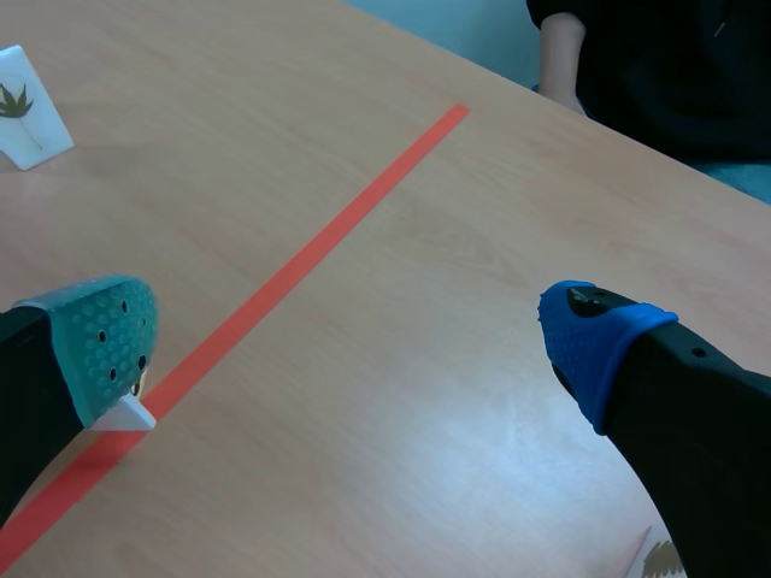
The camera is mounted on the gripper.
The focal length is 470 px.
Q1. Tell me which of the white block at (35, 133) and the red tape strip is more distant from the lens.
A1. the white block

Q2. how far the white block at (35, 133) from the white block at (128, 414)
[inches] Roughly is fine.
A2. about 11 inches

